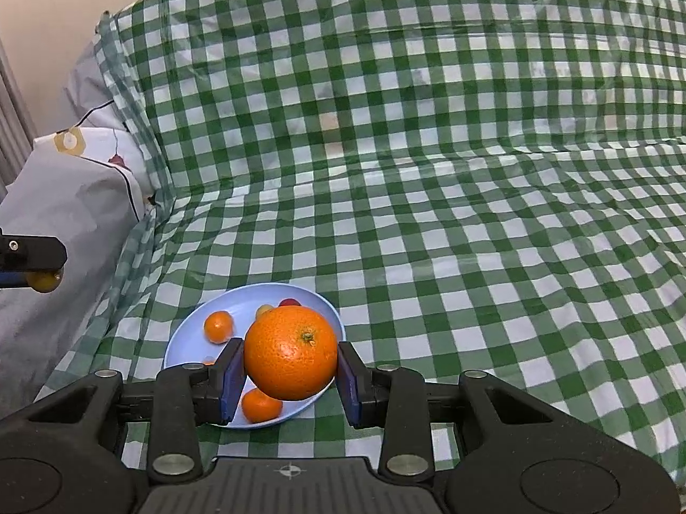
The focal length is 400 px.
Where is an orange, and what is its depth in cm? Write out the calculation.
Pixel: (290, 347)
Edges: (243, 353), (336, 353)
Span in pixels = 336 - 243 = 93 px
Real span ~ 3.1 cm
Distance from the camera = focal length * real span / span in pixels = 400 * 3.1 / 93 = 13.3 cm
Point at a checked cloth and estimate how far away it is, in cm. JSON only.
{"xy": [464, 139], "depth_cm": 67.9}
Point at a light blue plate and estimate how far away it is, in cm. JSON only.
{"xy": [187, 347], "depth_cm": 43.7}
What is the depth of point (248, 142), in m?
0.725
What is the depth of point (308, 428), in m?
0.340
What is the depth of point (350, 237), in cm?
55.4
